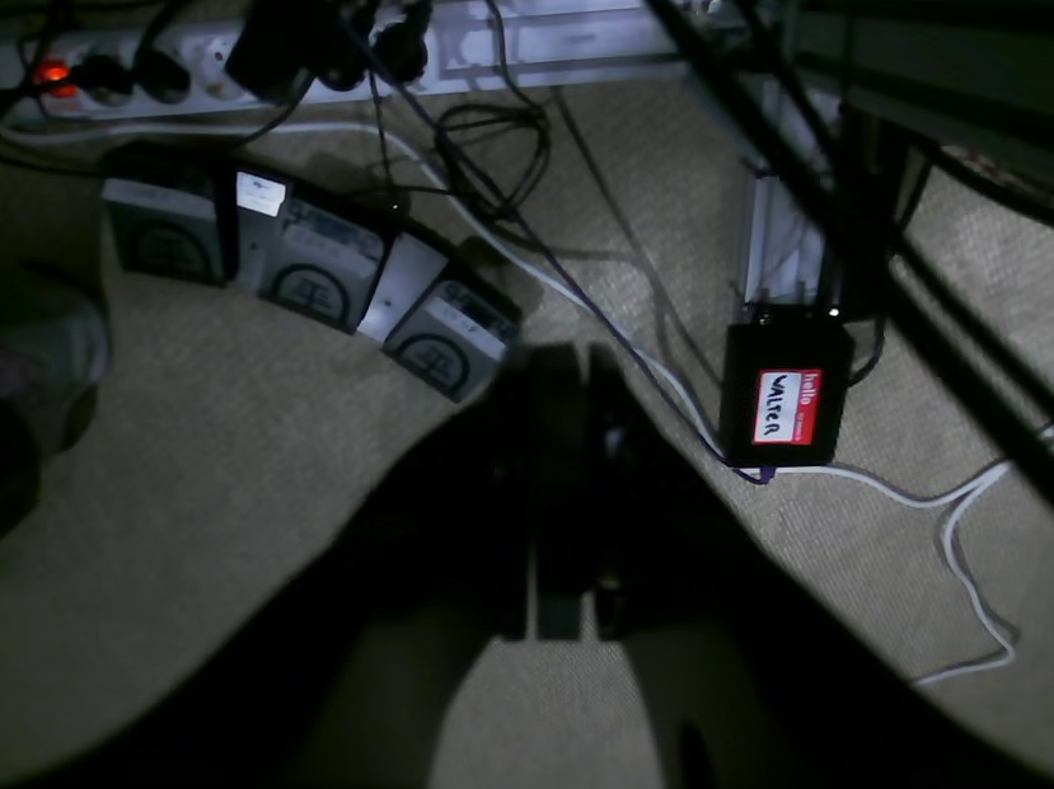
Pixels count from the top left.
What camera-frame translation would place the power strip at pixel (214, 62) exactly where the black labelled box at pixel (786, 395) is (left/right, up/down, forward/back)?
Right: 16.8 inches, down: 8.8 inches and forward: 5.1 inches
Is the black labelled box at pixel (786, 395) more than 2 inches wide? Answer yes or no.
Yes
